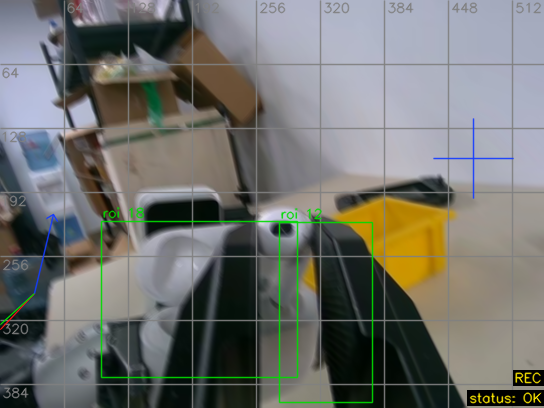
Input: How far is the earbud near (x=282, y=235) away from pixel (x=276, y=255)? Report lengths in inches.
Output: 0.2 inches.
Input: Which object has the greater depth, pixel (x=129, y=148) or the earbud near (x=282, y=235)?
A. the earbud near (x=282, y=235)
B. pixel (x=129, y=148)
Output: B
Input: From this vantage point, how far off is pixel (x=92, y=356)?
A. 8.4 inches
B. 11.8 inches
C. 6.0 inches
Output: A
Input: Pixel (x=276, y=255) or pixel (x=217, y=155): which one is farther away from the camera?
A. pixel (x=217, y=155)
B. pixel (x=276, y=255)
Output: A
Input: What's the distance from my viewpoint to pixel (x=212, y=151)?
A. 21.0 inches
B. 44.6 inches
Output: B
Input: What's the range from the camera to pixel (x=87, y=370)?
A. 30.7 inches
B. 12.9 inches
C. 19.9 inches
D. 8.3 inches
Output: D
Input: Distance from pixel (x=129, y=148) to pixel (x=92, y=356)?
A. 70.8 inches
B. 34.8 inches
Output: B
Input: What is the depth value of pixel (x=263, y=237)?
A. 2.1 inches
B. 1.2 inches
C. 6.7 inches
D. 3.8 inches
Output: D
